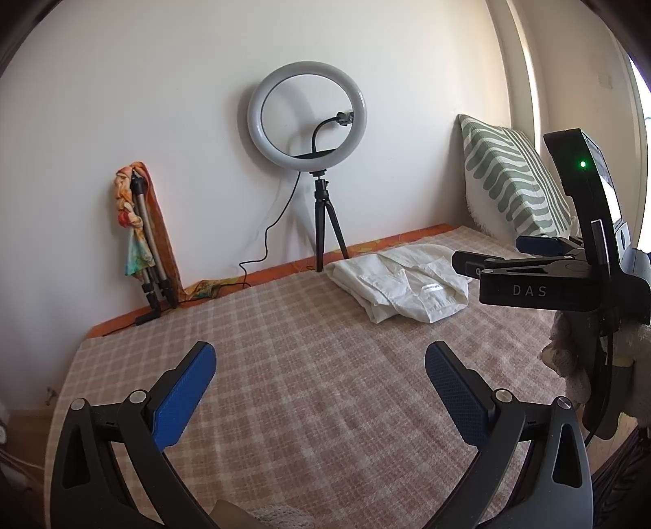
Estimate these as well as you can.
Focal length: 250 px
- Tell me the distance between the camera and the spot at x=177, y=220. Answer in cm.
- about 48.5 cm
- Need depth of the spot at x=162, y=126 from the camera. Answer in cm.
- about 38.7 cm
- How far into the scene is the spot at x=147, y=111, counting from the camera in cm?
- about 35.6 cm
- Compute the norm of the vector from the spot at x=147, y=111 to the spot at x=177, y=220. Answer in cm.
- about 26.6 cm
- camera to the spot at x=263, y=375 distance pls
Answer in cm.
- about 31.1 cm
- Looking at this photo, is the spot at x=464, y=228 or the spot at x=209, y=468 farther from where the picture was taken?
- the spot at x=464, y=228
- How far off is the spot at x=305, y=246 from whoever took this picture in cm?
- about 64.4 cm
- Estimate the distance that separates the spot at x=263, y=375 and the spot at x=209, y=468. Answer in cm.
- about 15.2 cm
